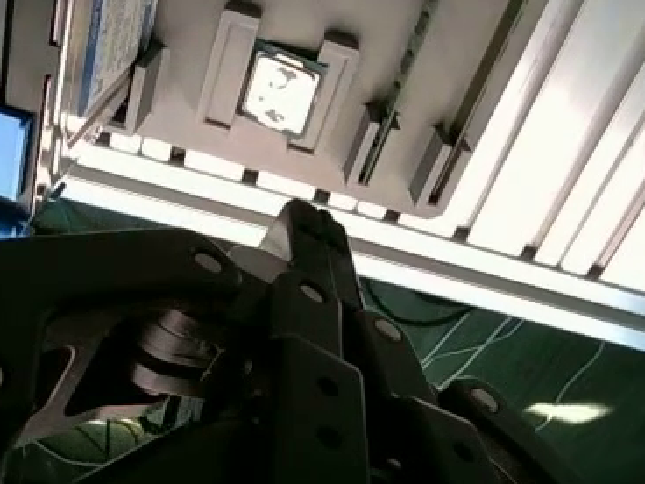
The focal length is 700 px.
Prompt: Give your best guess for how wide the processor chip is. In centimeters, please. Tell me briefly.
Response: Something like 3.2cm.

